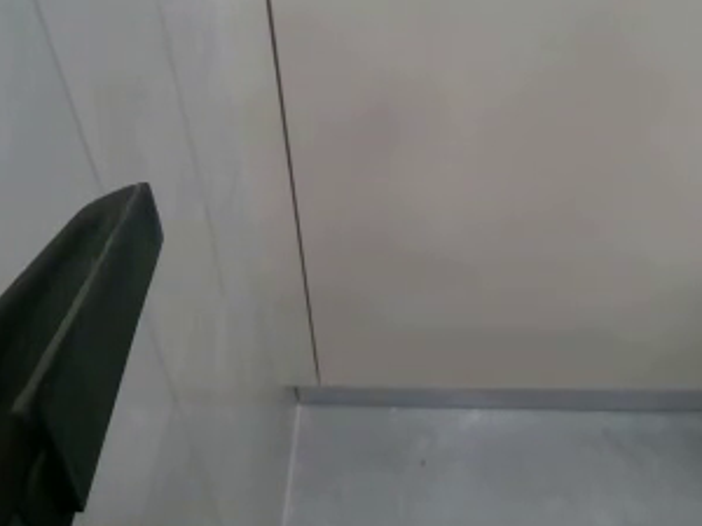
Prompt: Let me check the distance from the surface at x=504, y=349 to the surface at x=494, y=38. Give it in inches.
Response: Looks like 12.6 inches.

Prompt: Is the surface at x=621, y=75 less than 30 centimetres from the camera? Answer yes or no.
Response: no

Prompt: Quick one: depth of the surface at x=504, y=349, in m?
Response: It's 0.685 metres away.

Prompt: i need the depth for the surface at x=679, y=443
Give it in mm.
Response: 797 millimetres.

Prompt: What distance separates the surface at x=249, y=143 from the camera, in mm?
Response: 514 millimetres or so.

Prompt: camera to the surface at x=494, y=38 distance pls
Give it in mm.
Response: Its depth is about 453 millimetres.

